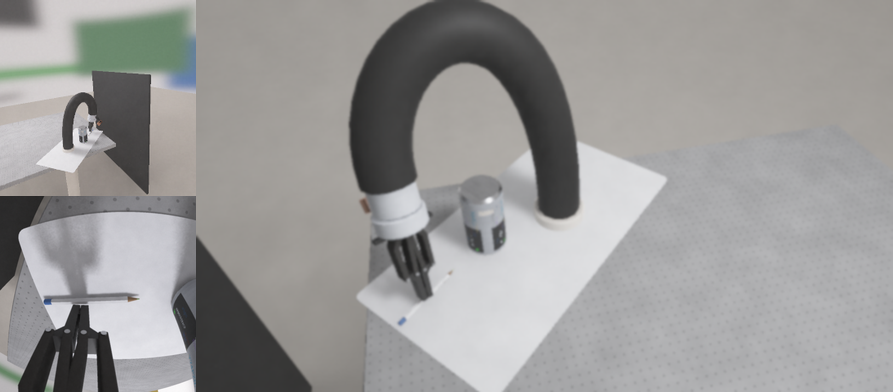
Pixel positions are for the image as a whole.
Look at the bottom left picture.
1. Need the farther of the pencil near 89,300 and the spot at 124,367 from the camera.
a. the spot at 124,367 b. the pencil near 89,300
a
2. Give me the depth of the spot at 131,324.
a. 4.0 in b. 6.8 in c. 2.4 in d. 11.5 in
b
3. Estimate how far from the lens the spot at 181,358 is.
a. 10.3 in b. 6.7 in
a
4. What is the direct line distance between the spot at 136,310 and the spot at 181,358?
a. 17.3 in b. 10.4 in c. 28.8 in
b
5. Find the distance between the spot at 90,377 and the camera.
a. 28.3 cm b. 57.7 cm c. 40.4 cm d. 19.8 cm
c
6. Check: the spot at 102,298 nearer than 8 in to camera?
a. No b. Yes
b
